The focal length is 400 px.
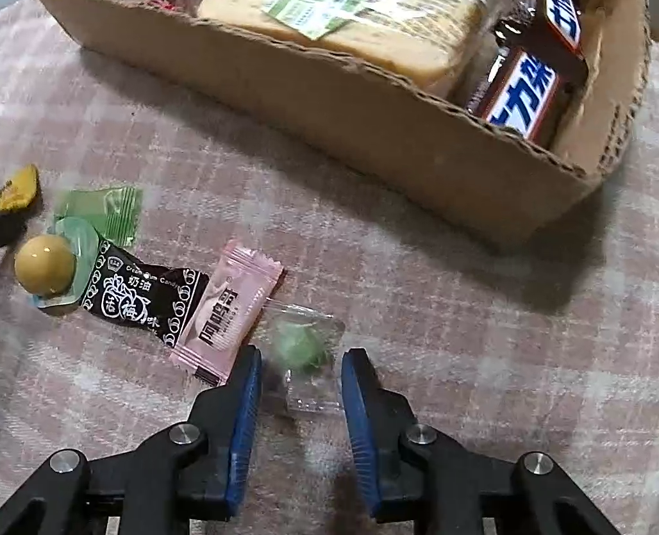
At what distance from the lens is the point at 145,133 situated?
152 mm

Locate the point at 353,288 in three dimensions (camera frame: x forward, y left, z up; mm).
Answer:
(132, -8, -7)

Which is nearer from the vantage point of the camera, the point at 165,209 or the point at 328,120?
the point at 328,120

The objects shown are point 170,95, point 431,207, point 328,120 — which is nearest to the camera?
point 328,120

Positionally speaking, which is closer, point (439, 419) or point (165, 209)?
point (439, 419)

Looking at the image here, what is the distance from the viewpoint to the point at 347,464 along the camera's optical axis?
0.387 ft

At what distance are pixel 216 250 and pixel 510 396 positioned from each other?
0.379 ft

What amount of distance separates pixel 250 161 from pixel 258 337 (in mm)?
66

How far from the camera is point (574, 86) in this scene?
0.380 ft

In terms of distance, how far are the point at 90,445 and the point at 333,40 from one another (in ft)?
0.560

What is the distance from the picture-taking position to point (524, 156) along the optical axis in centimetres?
7.3

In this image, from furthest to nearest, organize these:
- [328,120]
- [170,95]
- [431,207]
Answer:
[170,95]
[431,207]
[328,120]

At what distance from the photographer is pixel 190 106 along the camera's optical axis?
0.153 metres

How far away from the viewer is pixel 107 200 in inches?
5.66

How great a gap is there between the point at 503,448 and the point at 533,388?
0.023 meters

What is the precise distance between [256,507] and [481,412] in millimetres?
82

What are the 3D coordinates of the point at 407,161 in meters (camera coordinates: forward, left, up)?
(0.107, -0.022, 0.030)

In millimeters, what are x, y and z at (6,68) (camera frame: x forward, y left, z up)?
(176, 218, 137)

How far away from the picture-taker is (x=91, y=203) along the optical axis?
0.472 feet

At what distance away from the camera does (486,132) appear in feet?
0.238

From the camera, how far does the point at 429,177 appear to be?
10.9 centimetres

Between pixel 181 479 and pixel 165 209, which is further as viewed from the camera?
pixel 165 209

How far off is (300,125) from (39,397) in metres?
0.153
